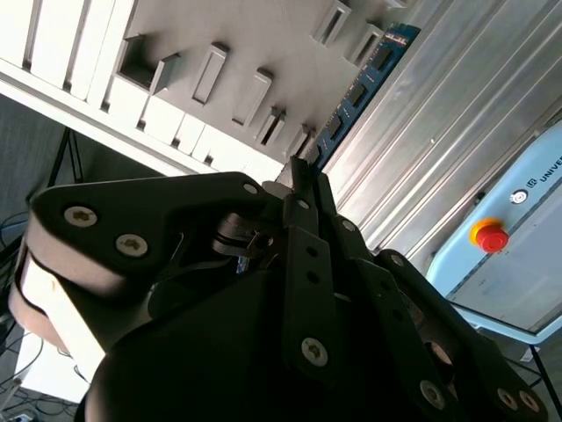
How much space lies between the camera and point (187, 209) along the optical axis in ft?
0.312

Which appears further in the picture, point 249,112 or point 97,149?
point 97,149

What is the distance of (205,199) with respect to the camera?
10.1 cm

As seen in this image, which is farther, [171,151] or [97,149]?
[97,149]

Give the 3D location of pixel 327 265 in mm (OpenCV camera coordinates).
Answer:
(13, 16, 95)

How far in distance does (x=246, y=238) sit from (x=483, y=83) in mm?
332

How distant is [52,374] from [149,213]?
2201mm

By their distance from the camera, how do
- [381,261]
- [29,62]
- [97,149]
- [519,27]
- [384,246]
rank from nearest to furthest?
[381,261]
[519,27]
[29,62]
[384,246]
[97,149]

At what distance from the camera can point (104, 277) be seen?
0.227 feet

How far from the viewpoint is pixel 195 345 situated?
6.4 cm

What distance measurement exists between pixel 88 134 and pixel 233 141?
15.8 centimetres

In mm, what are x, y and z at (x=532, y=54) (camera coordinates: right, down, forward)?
(236, -144, 322)

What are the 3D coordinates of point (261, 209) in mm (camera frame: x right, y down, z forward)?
(-6, 0, 118)

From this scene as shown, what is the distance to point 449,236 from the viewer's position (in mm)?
426

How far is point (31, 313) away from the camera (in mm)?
85

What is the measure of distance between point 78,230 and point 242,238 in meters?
0.052

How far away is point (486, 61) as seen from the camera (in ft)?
1.068

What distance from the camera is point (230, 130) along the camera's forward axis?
0.361 metres

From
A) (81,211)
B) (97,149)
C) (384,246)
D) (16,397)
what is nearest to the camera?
(81,211)

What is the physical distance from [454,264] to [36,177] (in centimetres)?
152.3

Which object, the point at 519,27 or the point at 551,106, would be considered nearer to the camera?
the point at 519,27

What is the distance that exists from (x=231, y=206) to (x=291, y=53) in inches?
10.17

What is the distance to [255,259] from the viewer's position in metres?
0.114
